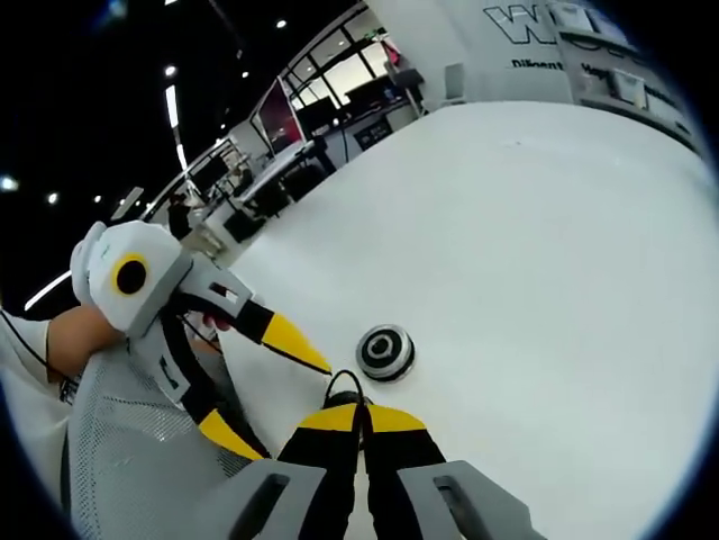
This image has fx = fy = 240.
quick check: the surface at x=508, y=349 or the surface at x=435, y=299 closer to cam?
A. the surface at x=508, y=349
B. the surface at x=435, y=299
A.
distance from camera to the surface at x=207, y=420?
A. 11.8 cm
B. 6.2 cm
A.
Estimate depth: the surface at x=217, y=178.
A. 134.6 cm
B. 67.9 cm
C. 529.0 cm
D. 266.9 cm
D.
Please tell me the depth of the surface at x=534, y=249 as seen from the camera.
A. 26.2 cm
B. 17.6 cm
B.
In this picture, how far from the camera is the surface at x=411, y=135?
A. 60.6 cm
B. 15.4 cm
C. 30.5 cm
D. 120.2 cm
A.
